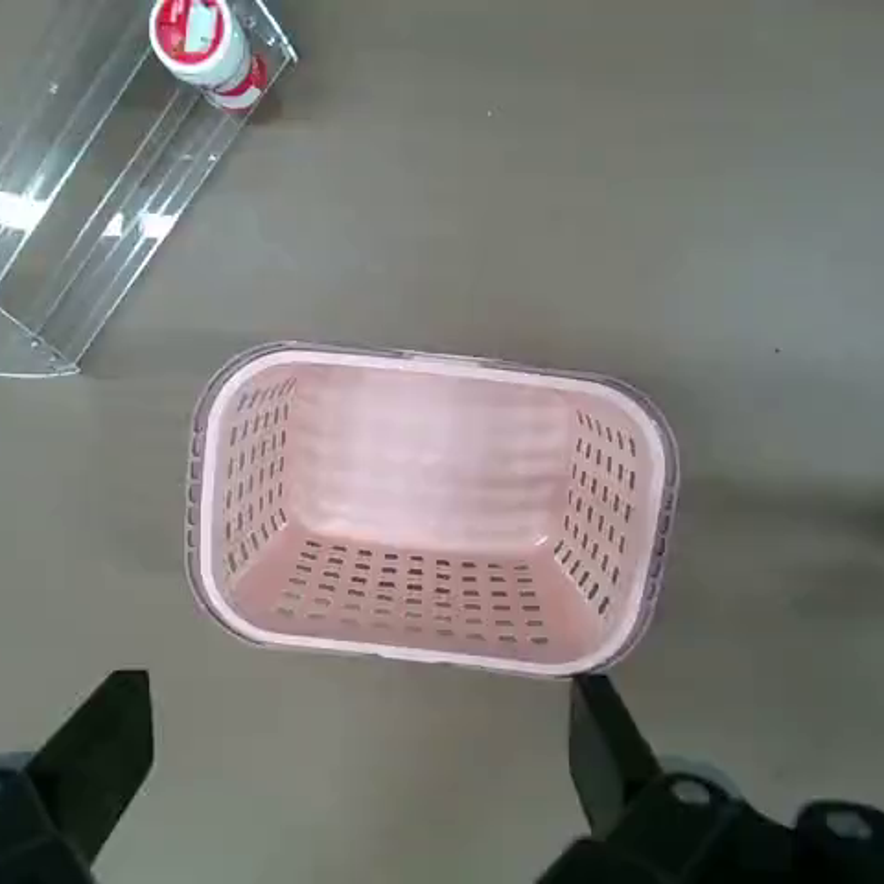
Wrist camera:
What is the lateral distance, with direction, from the gripper tips to the white-and-red container seen at (197, 35)? Answer in a sentence.
=> Measured sideways from the fingers, the position of the white-and-red container seen at (197, 35) is 12.5 cm to the left.
Is moving up or moving down in the wrist cam view what aims the gripper at the white-and-red container seen at (197, 35)? Answer in a sentence.
=> Aiming the end effector at the white-and-red container seen at (197, 35) requires, in the camera image, a move up.
Distance the end effector must still advance to come level with the white-and-red container seen at (197, 35)? Answer in a sentence.
=> The axial distance from the jaws to the white-and-red container seen at (197, 35) is 32.1 cm.
